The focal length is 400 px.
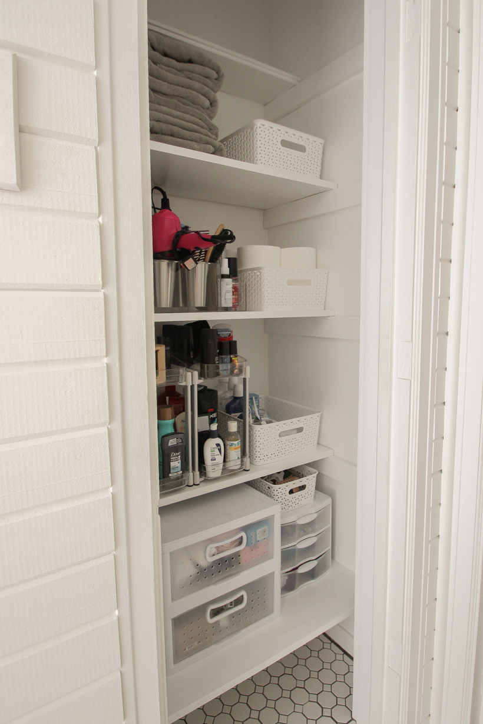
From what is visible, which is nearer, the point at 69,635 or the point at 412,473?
the point at 69,635

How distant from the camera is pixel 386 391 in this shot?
0.87 meters

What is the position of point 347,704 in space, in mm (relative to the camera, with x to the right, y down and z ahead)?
(287, 933, 1101)

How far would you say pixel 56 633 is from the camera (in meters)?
0.52

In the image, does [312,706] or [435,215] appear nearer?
[435,215]

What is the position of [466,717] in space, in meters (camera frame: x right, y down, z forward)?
(0.50, 0.78, 0.89)

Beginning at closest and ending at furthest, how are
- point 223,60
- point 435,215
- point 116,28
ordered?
point 116,28 → point 435,215 → point 223,60

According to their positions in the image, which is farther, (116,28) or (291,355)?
(291,355)

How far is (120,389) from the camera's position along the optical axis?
0.55 metres

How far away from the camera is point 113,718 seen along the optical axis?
0.58 meters

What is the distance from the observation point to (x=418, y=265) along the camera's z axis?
2.61ft

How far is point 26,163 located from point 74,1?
0.66ft

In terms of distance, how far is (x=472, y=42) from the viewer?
81 cm

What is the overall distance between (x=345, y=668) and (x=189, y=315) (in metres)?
1.15

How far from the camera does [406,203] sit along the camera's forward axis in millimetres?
805

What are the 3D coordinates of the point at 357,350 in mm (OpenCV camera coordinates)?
(333, -33, 1158)

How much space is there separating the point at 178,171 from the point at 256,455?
2.52 feet

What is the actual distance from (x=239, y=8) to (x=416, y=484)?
1525 mm

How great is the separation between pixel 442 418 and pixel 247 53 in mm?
1319

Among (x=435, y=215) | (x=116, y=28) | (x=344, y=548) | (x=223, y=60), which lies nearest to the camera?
(x=116, y=28)

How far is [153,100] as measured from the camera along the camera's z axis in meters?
0.91

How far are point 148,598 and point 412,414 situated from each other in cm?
59

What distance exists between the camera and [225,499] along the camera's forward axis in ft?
3.63
